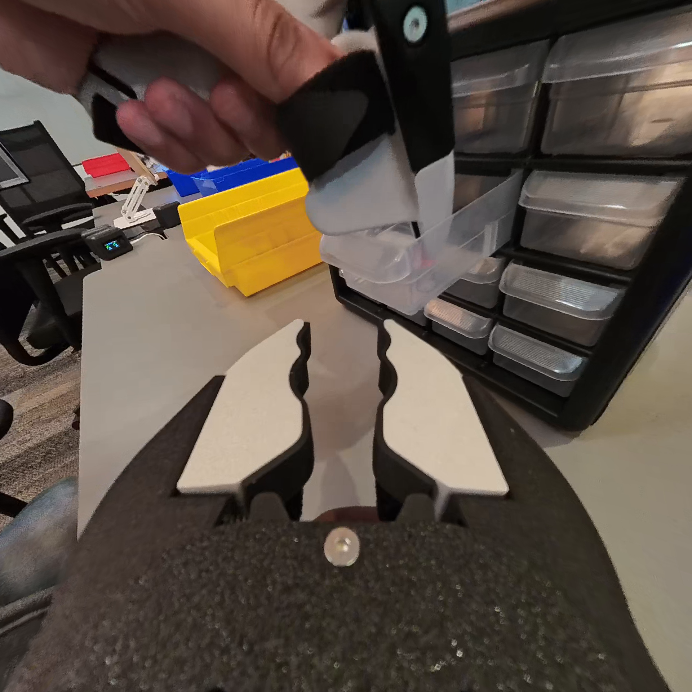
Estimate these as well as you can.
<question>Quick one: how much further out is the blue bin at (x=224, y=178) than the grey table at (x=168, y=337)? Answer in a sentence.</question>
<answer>That's about 17.5 inches.</answer>
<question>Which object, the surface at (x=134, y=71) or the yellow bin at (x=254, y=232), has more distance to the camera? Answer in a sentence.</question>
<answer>The yellow bin at (x=254, y=232) lies farther out.</answer>
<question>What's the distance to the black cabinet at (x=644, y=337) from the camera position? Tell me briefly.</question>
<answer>Roughly 5.2 inches from the viewpoint.</answer>
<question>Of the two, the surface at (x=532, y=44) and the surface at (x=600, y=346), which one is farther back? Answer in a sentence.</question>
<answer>The surface at (x=600, y=346), it's more distant.</answer>
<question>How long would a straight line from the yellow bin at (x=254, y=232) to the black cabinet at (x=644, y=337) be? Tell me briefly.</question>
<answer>approx 14.7 inches</answer>
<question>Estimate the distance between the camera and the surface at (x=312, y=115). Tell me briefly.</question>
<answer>Close to 3.6 inches.</answer>
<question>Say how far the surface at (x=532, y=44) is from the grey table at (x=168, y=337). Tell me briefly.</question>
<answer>Around 16.2 inches, point to point.</answer>
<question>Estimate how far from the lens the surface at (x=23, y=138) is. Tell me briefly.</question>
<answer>66.6 inches from the camera.</answer>
